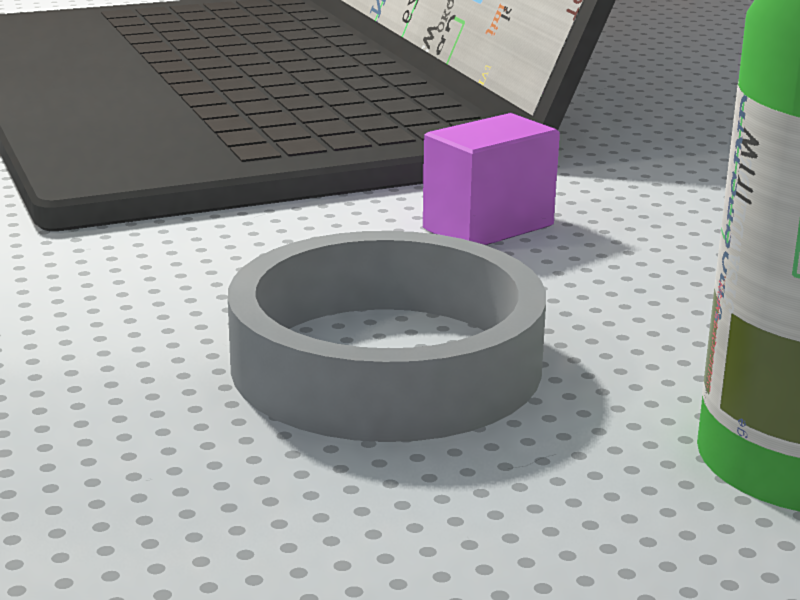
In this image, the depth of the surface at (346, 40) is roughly 716 mm.
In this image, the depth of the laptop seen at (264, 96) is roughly 624 mm.
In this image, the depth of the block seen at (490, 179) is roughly 493 mm.
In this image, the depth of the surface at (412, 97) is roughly 628 mm.
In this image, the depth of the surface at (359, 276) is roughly 448 mm.
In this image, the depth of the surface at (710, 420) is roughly 365 mm.
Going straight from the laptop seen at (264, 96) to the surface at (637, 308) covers 234 mm.
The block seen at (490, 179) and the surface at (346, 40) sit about 247 mm from each other.
